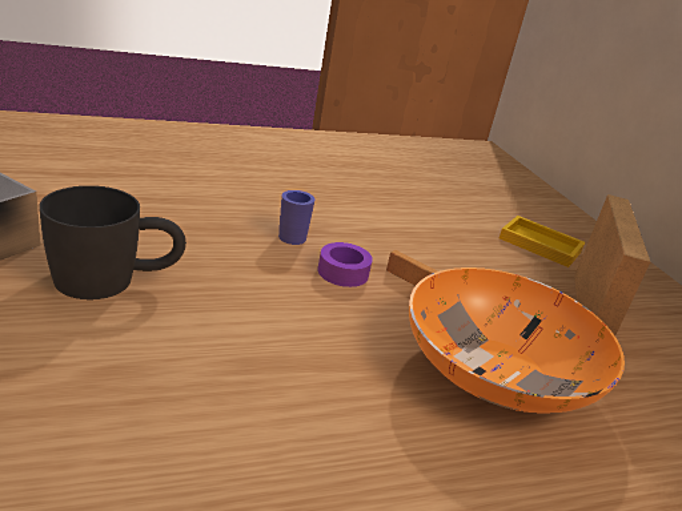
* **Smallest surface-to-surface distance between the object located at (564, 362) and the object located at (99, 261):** 185 mm
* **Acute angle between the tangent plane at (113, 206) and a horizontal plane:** 88°
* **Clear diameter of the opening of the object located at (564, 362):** 157 mm
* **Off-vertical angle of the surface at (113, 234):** 1°
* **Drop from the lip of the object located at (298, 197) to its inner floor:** 41 mm
